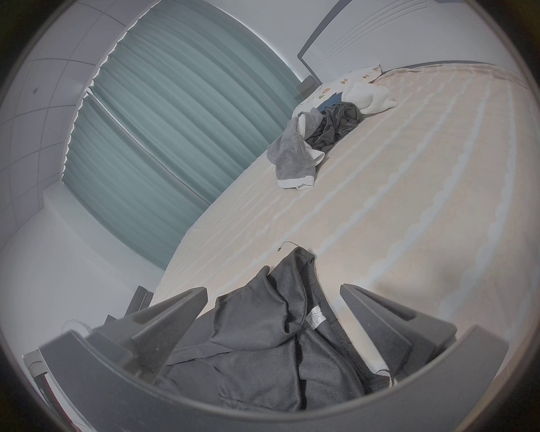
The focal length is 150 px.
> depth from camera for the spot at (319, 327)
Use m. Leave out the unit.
0.125
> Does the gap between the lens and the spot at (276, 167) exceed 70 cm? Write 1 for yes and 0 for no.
0
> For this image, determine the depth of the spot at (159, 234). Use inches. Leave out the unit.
71.2
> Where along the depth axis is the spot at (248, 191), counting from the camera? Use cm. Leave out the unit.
66.4
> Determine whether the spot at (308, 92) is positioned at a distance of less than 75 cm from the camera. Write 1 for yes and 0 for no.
0
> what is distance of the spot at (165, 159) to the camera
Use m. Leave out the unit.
1.362
